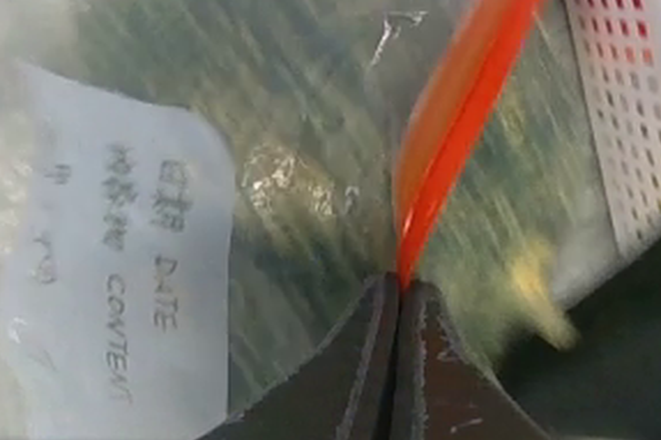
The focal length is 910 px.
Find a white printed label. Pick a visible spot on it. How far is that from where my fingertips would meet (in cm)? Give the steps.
Where the fingertips would meet: at (407, 300), depth ~ 14.9 cm
White printed label: at (111, 312), depth ~ 32.2 cm
Forward = object depth - fingertip depth = 32.2 - 14.9 = 17.3 cm
Right of the fingertips ~ -11.3 cm
Down from the fingertips ~ 2.5 cm
Straight-line distance = sqrt(forward**2 + right**2 + down**2) = sqrt(17.3**2 + (-11.3)**2 + 2.5**2) = 20.8 cm
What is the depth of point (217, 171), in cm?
33.4
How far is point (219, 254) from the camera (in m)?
0.339
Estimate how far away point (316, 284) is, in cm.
36.0
